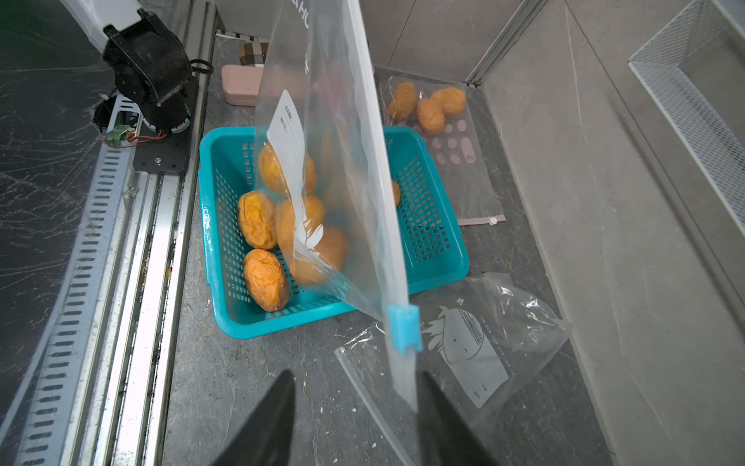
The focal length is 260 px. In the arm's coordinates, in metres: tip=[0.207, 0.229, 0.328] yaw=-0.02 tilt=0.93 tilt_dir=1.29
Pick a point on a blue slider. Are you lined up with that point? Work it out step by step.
Blue slider: pixel (402, 328)
Where the gripper would land if lowered vertically: (287, 364)
Offset right in the image ≈ 0.001 m
Offset up in the image ≈ 0.014 m
Image right, in the arm's axes = (cos(yaw), sin(yaw)) = (cos(-0.02), sin(-0.02)) = (1.000, -0.020)
Image up, in the arm's axes = (-sin(yaw), cos(yaw)) = (0.020, 1.000)
Move = offset right × image right + offset up × image up = 0.001 × (1.000, -0.020) + 0.014 × (0.020, 1.000) = (0.001, 0.014) m
Goal = tip + move = (0.207, 0.229) + (0.001, 0.014) = (0.208, 0.243) m
Length of the move = √(0.001² + 0.014²) = 0.014 m
Lined up (within 0.02 m)? 0.014 < 0.02, so yes
